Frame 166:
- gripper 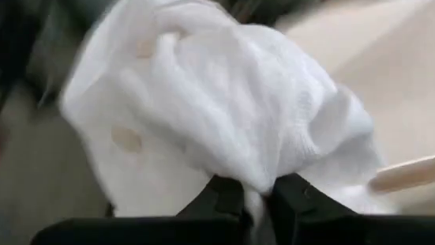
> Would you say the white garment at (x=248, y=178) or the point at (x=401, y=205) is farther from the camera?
point at (x=401, y=205)
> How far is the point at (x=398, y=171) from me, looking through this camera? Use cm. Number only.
31.3
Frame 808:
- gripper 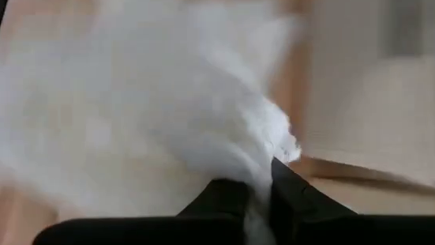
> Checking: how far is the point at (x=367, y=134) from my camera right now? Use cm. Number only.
27.4
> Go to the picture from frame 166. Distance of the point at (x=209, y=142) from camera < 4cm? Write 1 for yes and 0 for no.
0
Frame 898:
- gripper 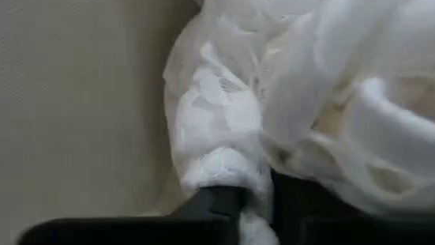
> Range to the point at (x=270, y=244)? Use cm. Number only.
7.6
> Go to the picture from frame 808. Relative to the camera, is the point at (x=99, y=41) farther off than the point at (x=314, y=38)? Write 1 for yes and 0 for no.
0
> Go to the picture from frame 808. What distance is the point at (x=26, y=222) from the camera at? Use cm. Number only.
26.8
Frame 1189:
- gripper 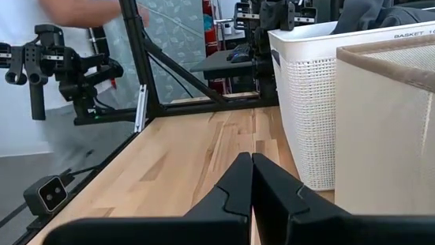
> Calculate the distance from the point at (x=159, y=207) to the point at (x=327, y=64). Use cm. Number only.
30.5
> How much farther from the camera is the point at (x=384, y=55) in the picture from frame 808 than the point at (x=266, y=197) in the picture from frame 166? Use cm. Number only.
19.3
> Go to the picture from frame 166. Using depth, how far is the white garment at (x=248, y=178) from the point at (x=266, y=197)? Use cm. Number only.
0.9
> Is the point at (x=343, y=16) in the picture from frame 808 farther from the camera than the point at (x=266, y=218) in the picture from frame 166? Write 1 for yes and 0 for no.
1
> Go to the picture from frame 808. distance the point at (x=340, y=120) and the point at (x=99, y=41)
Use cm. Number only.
30.5
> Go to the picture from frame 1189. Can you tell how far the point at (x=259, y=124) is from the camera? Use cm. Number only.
62.0
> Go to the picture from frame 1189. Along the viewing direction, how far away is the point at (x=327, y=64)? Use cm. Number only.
28.3
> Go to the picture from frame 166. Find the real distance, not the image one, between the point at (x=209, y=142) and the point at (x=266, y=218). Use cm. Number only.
3.1
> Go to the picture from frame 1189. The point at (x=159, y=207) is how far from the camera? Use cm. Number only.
38.9
